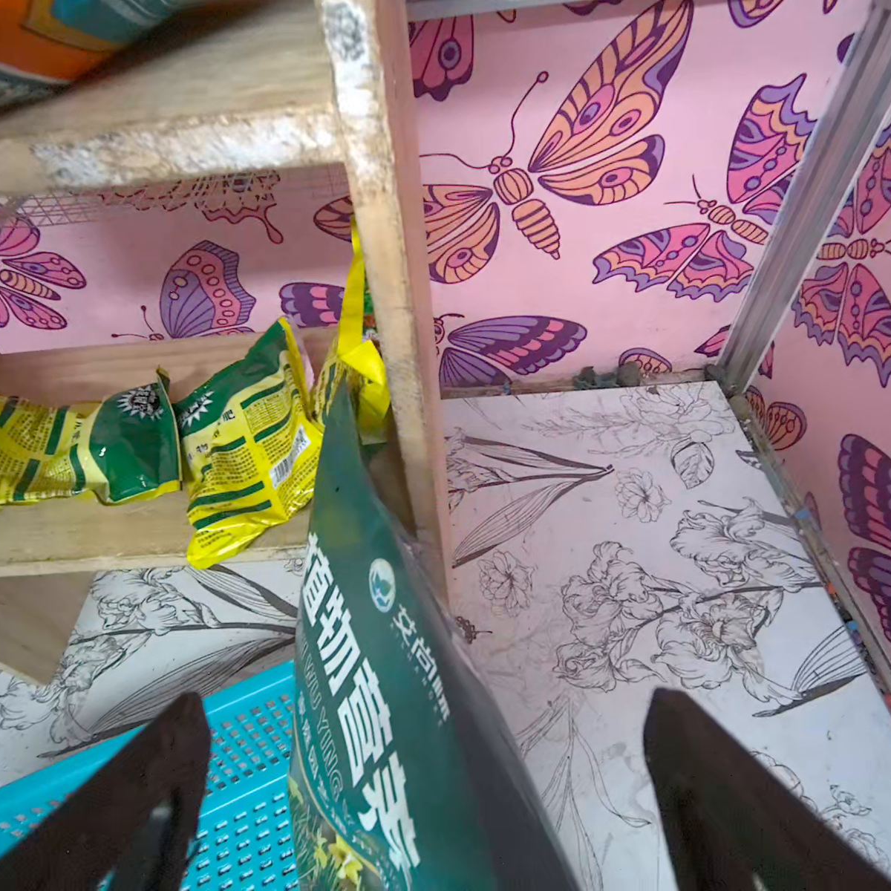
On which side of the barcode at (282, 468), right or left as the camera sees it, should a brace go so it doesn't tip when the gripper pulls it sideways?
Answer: right
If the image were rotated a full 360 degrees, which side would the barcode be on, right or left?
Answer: left
